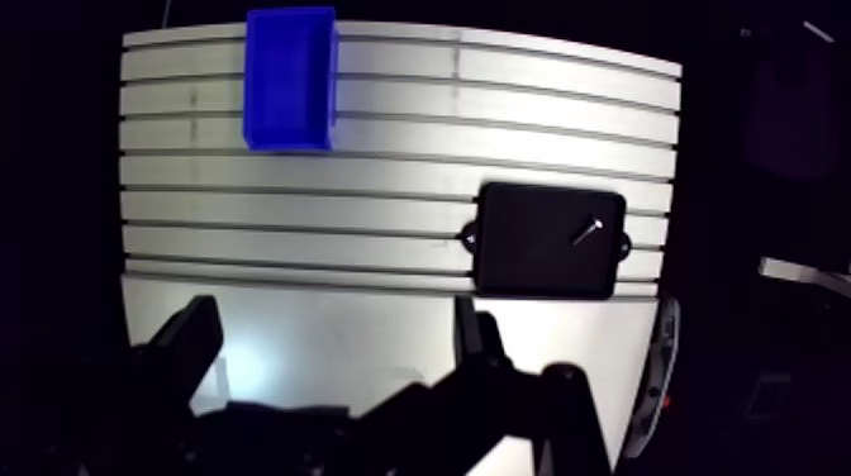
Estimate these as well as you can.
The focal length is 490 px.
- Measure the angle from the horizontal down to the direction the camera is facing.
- about 79°
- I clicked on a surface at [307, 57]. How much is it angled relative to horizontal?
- about 1°
